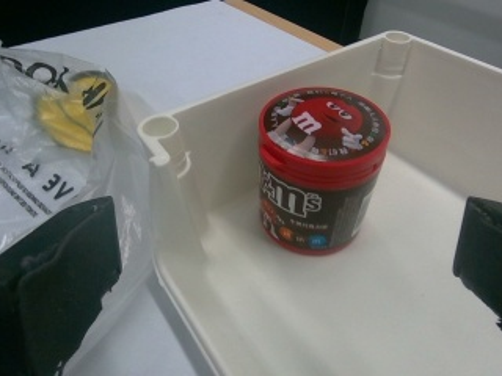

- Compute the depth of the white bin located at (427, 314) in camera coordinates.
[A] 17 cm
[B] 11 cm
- A
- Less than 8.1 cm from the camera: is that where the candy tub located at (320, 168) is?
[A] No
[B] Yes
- A
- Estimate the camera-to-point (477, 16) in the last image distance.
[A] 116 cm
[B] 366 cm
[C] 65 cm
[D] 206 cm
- A
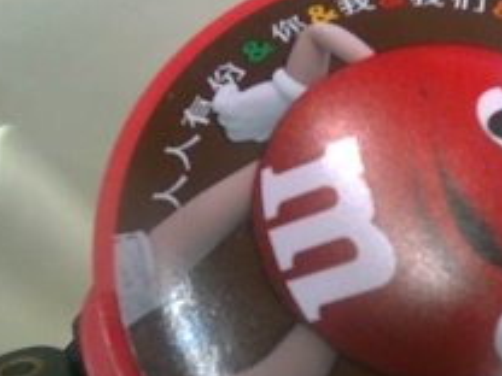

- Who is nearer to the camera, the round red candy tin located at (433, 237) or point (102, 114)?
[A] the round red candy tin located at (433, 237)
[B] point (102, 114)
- A
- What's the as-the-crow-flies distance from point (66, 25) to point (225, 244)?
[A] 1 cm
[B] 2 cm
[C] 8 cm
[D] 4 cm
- D
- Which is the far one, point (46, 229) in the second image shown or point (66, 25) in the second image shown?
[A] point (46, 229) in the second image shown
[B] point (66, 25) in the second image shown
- A
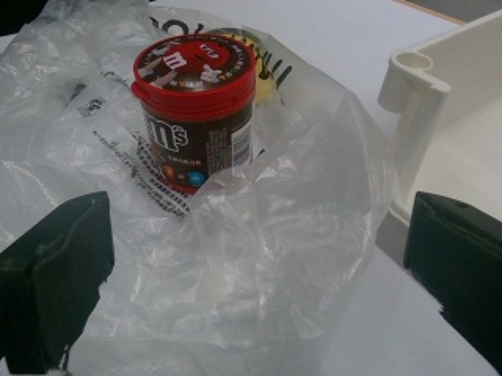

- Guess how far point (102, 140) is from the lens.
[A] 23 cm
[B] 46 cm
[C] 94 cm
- A
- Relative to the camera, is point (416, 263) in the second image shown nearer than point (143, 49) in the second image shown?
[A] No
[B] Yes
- B
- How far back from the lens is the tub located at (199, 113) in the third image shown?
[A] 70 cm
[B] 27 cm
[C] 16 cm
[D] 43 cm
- C
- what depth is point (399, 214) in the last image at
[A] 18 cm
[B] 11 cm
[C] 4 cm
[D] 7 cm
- A
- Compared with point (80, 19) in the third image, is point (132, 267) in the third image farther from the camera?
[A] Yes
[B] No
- B
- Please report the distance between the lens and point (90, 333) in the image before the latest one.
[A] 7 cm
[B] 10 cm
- A
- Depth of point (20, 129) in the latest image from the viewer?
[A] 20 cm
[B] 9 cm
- A
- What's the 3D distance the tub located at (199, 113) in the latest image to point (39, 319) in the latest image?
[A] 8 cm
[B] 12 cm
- B
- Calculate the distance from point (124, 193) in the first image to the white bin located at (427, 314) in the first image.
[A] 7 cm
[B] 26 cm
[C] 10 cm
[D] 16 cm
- D
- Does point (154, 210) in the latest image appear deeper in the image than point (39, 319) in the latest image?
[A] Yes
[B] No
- A
